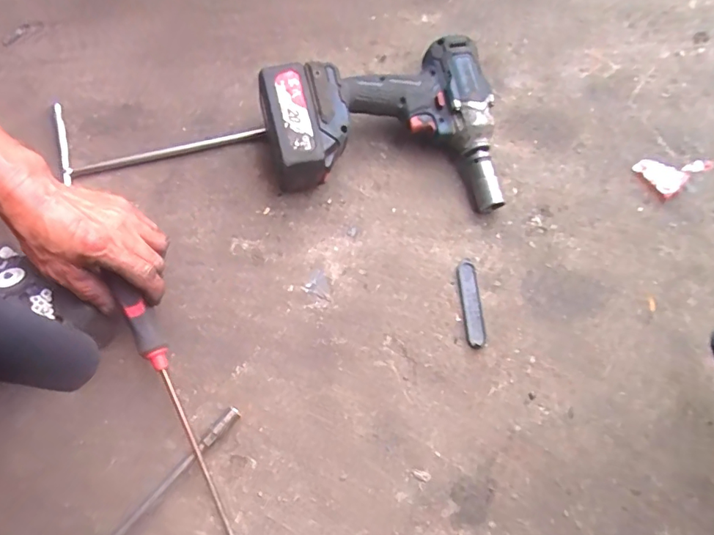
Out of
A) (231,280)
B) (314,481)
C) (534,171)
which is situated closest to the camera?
(314,481)

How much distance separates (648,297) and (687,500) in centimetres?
19.6

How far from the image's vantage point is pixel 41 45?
602 millimetres

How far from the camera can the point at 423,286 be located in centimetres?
53.0

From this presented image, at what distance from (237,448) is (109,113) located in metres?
0.41

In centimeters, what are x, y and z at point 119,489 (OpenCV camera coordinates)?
(-21.3, 20.0, 44.6)

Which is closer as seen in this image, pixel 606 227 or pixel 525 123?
pixel 606 227

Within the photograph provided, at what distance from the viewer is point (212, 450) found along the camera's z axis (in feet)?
1.52

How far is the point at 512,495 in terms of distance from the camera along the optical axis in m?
0.46

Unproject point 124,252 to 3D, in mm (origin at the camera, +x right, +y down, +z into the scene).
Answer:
(-194, -13, 414)

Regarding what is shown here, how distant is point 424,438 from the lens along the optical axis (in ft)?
1.56

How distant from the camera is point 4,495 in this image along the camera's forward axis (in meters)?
0.44

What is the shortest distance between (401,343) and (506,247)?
6.34 inches

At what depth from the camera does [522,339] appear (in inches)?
20.12

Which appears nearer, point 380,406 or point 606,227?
point 380,406

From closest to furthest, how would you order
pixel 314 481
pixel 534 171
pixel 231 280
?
pixel 314 481 < pixel 231 280 < pixel 534 171

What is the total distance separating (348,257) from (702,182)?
410 mm

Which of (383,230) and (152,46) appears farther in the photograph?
(152,46)

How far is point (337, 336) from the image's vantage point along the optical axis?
1.639ft

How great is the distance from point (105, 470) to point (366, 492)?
239 millimetres

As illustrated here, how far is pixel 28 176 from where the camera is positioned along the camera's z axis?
15.74 inches

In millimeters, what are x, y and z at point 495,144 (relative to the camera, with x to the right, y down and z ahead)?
(166, -146, 591)

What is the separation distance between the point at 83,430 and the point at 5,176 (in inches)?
9.29
